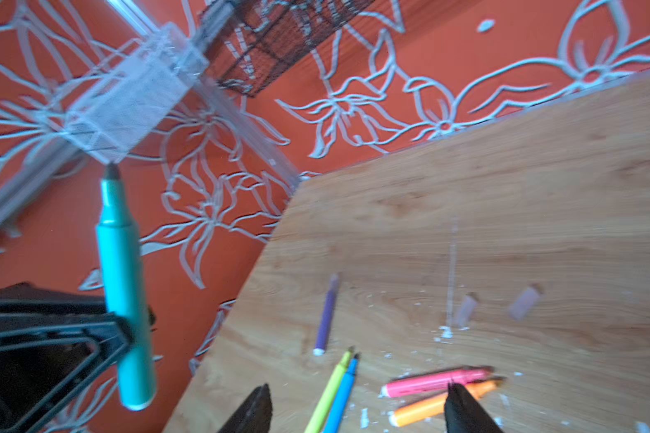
**Question:** If the orange pen at 430,407 and the purple pen at 322,338 were accidentally swapped, on which side of the orange pen at 430,407 would the purple pen at 322,338 then be, right or left?
1: right 2: left
**Answer:** 1

**Question:** Suppose the orange pen at 430,407 and the yellow pen at 328,396 swapped positions. From the camera's view, which side of the yellow pen at 328,396 would the orange pen at 430,407 sit on, right or left?
1: left 2: right
**Answer:** 1

**Question:** A list sorted from nearest to farthest from the camera puts the purple pen at 322,338 before the pink pen at 430,383. Is that order correct or wrong?
1: correct 2: wrong
**Answer:** 2

**Question:** Which way should I slide the picture under the crop box to centre the pink pen at 430,383, left or right?
1: left 2: right
**Answer:** 1

**Question:** Which direction, right or left from the camera's perspective, does the pink pen at 430,383 travel if someone pushes it directly away from the purple pen at 322,338?
1: left 2: right
**Answer:** 2

